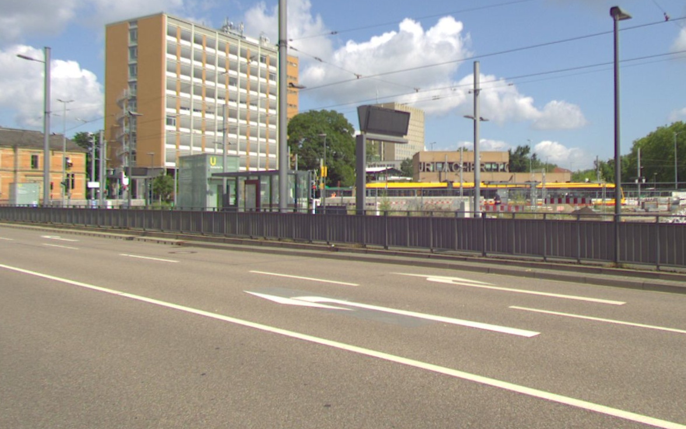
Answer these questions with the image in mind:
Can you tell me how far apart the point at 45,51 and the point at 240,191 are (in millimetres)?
12886

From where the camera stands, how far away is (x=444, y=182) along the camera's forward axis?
74.9 m

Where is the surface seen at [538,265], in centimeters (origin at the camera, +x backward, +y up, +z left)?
(-1096, -95, -378)

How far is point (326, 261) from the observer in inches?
543

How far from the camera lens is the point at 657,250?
9.42m

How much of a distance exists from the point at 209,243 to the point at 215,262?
228 inches

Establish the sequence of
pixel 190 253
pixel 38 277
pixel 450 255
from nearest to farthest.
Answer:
pixel 38 277 < pixel 450 255 < pixel 190 253

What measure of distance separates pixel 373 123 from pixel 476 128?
35.0 ft

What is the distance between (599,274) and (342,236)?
7.06 m

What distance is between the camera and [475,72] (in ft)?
80.1

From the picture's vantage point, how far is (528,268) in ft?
35.2

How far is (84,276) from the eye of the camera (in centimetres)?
1090

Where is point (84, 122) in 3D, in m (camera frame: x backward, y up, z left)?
(-33.26, 4.90, 13.90)

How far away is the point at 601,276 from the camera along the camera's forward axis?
378 inches

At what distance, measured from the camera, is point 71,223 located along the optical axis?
28800 millimetres

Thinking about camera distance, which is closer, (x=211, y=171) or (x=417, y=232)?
(x=417, y=232)

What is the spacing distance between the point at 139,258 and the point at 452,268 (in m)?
7.74

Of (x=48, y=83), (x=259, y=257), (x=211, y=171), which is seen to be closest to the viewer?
(x=259, y=257)

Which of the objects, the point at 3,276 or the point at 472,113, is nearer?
the point at 3,276

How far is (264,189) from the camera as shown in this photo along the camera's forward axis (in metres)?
36.1

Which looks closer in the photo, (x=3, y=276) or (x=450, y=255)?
(x=3, y=276)

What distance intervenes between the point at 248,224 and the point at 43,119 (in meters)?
19.1

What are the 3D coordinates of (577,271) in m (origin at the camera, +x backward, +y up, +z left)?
(-10.13, -1.00, -4.23)
